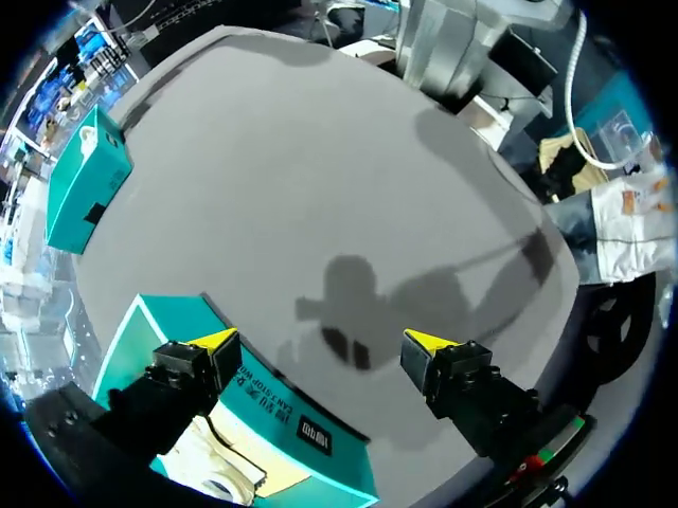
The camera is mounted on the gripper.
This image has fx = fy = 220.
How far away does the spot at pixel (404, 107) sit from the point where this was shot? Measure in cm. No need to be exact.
38
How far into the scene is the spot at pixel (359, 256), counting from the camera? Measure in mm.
325
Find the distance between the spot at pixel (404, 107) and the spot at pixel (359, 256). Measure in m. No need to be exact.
0.33
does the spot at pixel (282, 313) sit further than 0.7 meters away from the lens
no
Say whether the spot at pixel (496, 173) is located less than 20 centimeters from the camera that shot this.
no
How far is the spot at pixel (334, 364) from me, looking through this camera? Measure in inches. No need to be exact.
12
